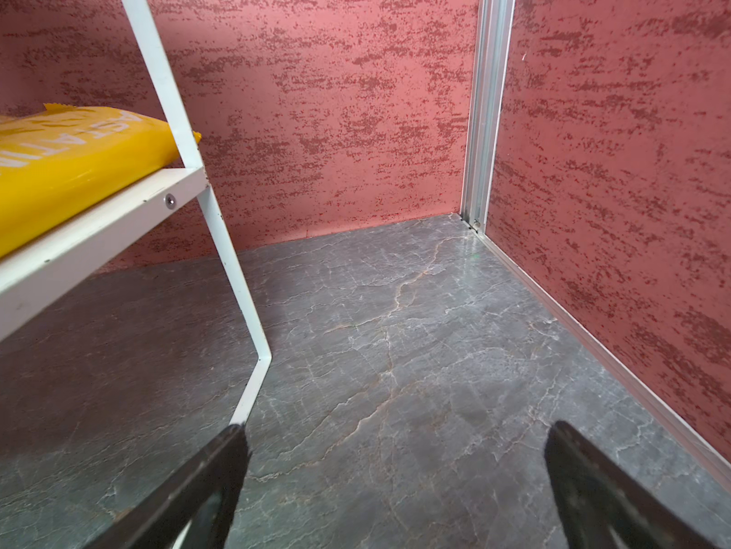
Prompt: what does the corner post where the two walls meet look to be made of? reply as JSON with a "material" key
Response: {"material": "metal"}

Prompt: how much to nudge the hand left or right for the yellow package near (53,161)
I need it in cm.
Response: left: 14.7 centimeters

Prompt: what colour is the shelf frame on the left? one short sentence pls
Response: The shelf frame is white.

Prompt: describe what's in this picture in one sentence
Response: A wrist camera view with two dark gripper fingers at the bottom edge shows a grey marble-look floor, mottled red walls meeting at a corner, and a white shelf on the left holding a yellow package.

